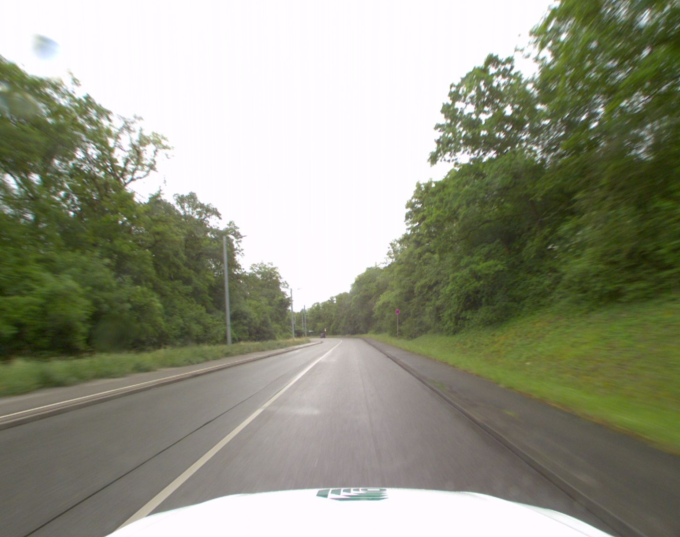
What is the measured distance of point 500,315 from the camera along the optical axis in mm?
23262

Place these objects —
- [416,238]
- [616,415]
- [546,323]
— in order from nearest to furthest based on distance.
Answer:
[616,415] < [546,323] < [416,238]

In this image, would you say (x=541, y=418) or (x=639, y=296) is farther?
(x=639, y=296)

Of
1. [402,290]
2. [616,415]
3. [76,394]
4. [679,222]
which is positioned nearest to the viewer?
[616,415]

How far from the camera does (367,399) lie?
888 centimetres

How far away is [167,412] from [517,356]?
11.7m

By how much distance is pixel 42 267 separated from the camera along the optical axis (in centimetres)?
1899

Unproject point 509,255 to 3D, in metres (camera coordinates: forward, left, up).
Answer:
(25.50, -10.03, 0.63)

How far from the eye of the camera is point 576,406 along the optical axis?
20.9 ft

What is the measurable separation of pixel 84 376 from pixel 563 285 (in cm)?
1894

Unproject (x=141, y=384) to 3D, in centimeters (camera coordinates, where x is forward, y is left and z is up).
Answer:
(1208, 572, -334)

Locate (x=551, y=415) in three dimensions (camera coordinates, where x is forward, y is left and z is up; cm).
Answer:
(602, -311, -214)

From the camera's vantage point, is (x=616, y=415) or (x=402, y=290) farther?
(x=402, y=290)

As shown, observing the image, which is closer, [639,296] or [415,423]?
[415,423]

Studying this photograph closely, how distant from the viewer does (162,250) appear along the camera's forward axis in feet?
116

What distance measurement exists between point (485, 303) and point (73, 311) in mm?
21225

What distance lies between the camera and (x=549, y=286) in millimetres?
19922

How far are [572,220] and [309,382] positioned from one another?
13987 mm

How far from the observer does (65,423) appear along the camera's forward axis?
7.25 metres

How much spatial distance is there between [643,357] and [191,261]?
1660 inches

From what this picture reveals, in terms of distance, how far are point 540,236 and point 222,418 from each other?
18.1 meters

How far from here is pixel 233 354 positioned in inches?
1154

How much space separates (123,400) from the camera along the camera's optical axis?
977 centimetres
